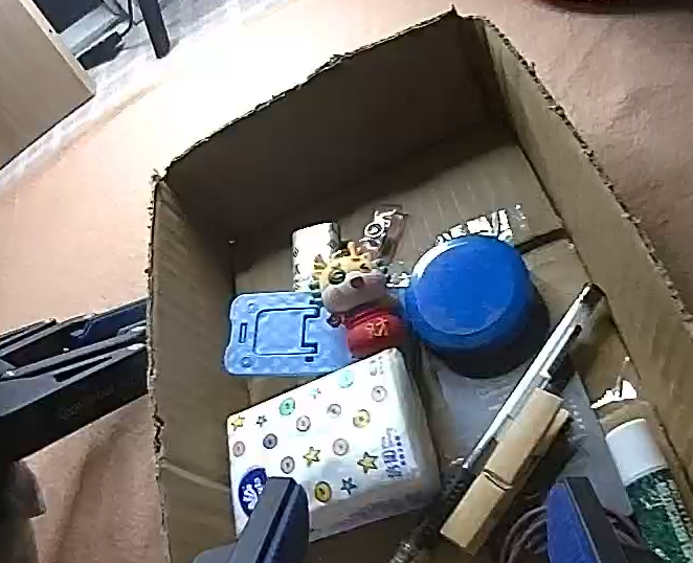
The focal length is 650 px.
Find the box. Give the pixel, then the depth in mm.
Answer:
(632,252), 182 mm

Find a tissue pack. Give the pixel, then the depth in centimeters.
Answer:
[334,451], 21.6 centimeters

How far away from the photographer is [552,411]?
0.664 feet

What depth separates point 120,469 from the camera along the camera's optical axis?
0.306 meters

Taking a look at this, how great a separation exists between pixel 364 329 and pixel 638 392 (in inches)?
4.04

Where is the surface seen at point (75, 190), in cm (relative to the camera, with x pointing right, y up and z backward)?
(-21.0, 7.2, -46.7)

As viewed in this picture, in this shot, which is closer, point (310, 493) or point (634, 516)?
point (634, 516)

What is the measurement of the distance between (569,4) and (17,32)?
1.501 ft

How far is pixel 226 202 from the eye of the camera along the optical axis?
0.321 metres

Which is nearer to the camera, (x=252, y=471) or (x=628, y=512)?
(x=628, y=512)

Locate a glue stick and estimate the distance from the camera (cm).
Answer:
[652, 490], 17.3 cm

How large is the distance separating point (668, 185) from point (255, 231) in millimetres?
202

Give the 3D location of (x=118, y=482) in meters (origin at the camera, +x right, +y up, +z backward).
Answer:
(-0.118, -0.099, -0.302)

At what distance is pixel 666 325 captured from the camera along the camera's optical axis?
16.9 centimetres

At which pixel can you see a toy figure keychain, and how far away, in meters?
[358, 295], 0.245 meters

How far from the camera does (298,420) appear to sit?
0.231m

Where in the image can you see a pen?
(524, 395)

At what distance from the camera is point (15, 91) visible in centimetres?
53.1

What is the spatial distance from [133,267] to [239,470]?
0.628 ft

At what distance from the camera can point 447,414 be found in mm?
236

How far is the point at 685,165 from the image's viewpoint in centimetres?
25.0

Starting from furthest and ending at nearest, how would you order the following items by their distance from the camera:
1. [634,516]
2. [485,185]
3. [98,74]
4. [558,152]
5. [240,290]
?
[98,74], [240,290], [485,185], [558,152], [634,516]

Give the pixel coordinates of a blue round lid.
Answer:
[469,303]
